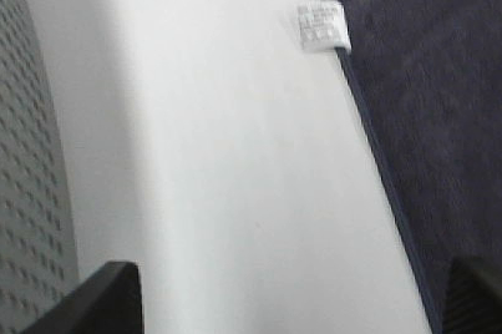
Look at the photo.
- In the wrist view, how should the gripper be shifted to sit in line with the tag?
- Right by 2.1 centimetres, up by 1.4 centimetres.
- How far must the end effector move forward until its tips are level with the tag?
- 23.8 centimetres.
